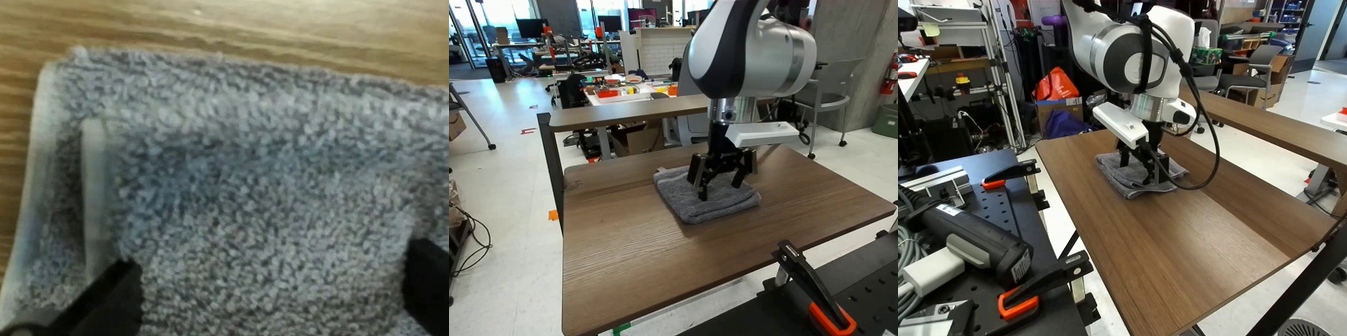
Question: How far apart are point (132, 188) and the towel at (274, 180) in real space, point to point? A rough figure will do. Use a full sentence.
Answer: The direct distance between point (132, 188) and the towel at (274, 180) works out to 4 cm.

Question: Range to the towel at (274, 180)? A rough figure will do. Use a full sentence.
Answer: The picture puts the towel at (274, 180) at a depth of 14 cm.

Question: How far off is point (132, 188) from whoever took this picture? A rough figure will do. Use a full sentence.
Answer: Point (132, 188) lies at roughly 13 cm from the camera.

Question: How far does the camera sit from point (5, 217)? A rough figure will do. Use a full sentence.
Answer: Relative to the camera, point (5, 217) sits at a depth of 14 cm.

